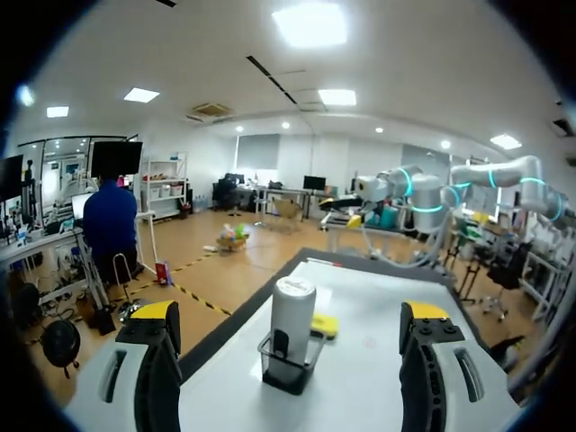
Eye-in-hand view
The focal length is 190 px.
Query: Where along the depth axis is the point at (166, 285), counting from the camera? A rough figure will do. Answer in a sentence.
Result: By my estimate, the point at (166, 285) is 1.6 metres from the camera.
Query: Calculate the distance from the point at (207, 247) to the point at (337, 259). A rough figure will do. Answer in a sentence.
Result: The distance separating the point at (207, 247) and the point at (337, 259) is roughly 2.5 metres.
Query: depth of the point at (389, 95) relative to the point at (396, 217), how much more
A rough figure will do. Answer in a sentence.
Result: Along the optical axis, the point at (389, 95) is offset behind the point at (396, 217) by 0.6 metres.
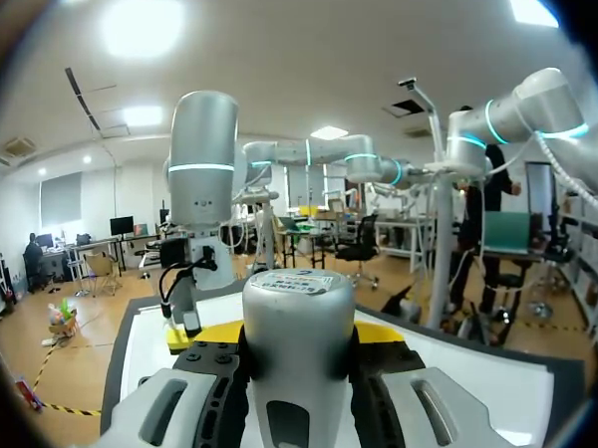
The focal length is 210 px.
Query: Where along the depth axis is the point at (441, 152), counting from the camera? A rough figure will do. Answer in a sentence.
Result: By my estimate, the point at (441, 152) is 0.8 metres from the camera.
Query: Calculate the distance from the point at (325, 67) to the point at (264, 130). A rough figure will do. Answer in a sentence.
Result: The distance separating the point at (325, 67) and the point at (264, 130) is roughly 2.2 metres.
